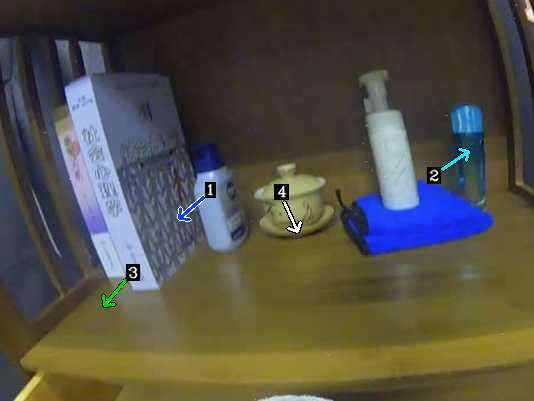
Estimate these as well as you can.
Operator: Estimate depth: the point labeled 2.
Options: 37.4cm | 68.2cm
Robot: 37.4cm
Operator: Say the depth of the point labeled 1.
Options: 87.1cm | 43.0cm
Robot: 43.0cm
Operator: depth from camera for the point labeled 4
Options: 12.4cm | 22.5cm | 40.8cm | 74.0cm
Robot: 40.8cm
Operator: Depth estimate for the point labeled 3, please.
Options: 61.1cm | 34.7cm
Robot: 34.7cm
